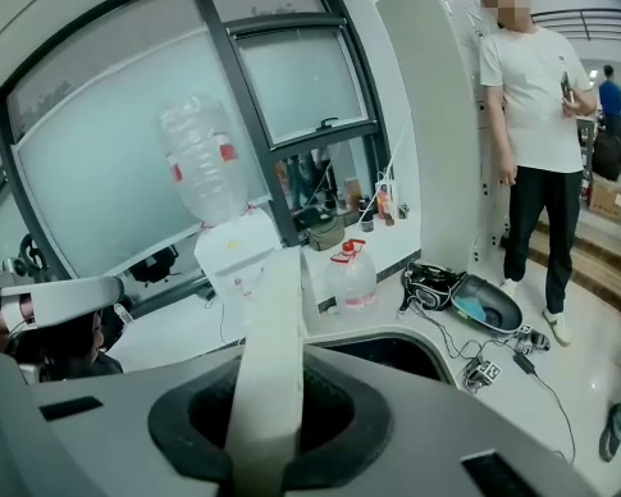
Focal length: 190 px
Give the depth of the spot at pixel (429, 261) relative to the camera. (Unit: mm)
1502 mm, roughly.
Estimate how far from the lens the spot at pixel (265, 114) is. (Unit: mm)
The camera is 1042 mm from the spot at pixel (265, 114).
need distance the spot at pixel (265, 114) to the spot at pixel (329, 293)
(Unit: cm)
~123.9 cm
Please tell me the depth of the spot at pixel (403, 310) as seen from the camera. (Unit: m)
Looks like 1.174 m.
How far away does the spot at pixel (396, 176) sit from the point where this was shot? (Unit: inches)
Somewhere near 54.8 in.
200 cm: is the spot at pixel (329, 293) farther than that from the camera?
No
